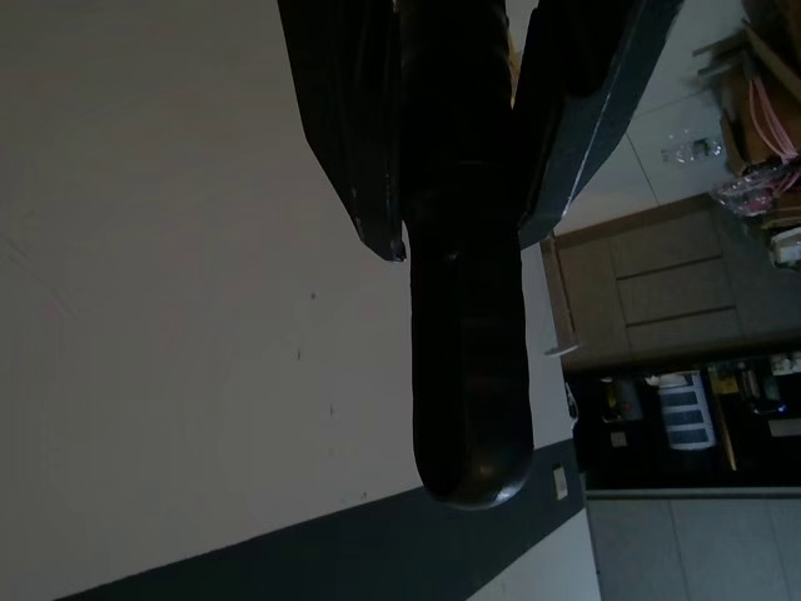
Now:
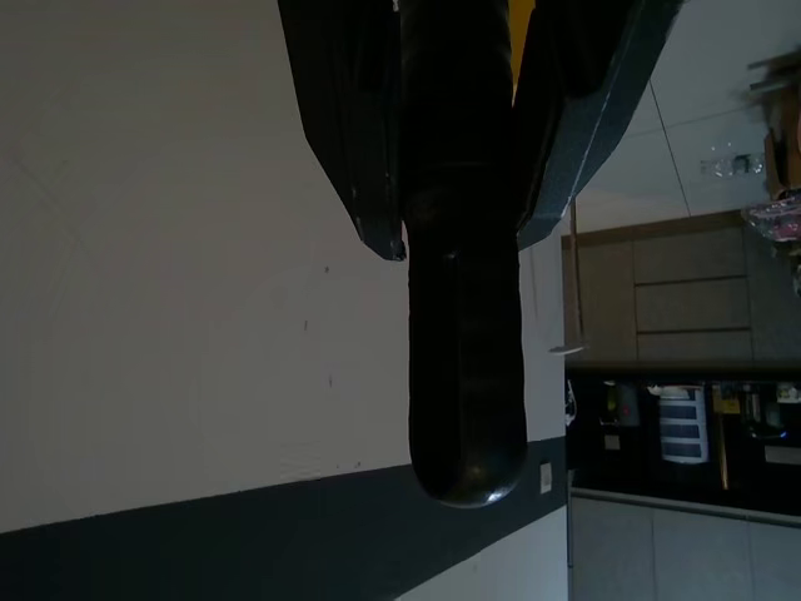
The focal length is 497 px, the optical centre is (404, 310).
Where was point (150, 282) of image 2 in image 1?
[132, 326]
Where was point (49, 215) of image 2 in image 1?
[16, 266]
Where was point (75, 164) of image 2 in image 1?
[39, 211]
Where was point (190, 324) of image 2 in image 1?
[179, 366]
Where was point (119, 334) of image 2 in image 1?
[104, 385]
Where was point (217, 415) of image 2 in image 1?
[218, 458]
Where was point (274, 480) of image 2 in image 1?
[286, 520]
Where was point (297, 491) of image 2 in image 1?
[311, 530]
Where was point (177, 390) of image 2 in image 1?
[172, 436]
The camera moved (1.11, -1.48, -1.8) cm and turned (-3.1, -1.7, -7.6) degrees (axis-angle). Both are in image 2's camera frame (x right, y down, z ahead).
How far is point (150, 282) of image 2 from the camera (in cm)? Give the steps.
Match in image 1: (132, 326)
Lens distortion: small
Corrected for the turn = (132, 326) rotated by (3.1, 1.7, 7.6) degrees = (152, 264)
Parallax in y = 264 − 282 = -18 px
Pixels from centre = 264 − 310 = -46 px
Depth = (focal length × move down − pixels from centre × move ahead) ÷ parallax = (497 × (-1.48) − (-46) × (-1.8)) ÷ (-18) = (-735.56 − 82.8) ÷ (-18) = -818.36 ÷ (-18) = 45.5 cm
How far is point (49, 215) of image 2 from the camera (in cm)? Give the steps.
Match in image 1: (16, 266)
Lens distortion: too large to triangulate
Depth ≈ 38.8 cm
